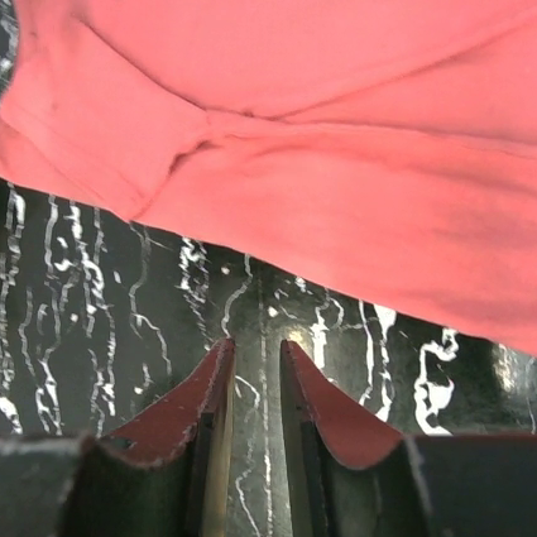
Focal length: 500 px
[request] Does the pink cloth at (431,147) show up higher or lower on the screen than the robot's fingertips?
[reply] Higher.
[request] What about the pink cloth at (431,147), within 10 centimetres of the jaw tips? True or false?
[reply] False.
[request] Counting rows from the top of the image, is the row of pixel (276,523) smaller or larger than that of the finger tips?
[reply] Larger.
